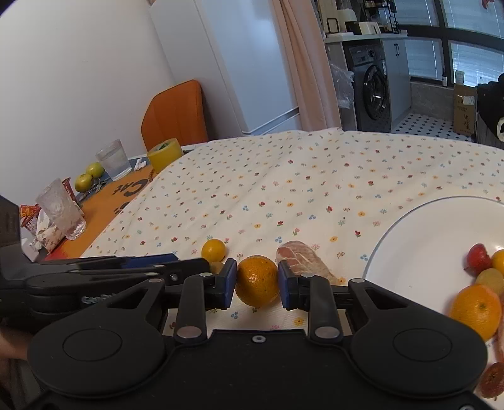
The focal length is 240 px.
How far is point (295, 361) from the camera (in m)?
0.047
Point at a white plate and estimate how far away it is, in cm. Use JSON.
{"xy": [417, 261], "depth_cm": 15.1}
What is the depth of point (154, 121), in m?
1.115
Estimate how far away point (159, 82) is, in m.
1.096
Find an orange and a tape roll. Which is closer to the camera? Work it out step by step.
Orange: pixel (256, 288), depth ≈ 14.7 cm
Tape roll: pixel (165, 153), depth ≈ 47.1 cm
Compare the depths: 14.7 < 47.1
Closer: orange
